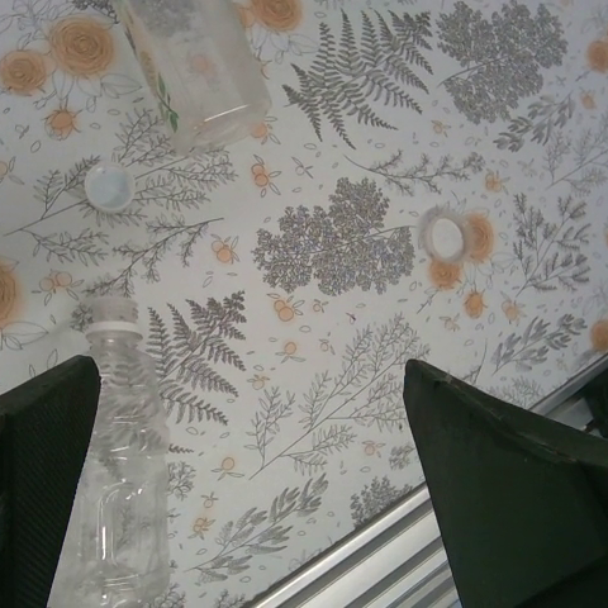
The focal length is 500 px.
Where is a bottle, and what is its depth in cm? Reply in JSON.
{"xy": [183, 47], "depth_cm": 29.3}
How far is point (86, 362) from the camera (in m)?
0.142
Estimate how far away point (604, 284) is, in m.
0.446
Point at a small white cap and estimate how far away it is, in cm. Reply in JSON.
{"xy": [107, 184], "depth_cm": 31.0}
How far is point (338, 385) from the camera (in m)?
0.359
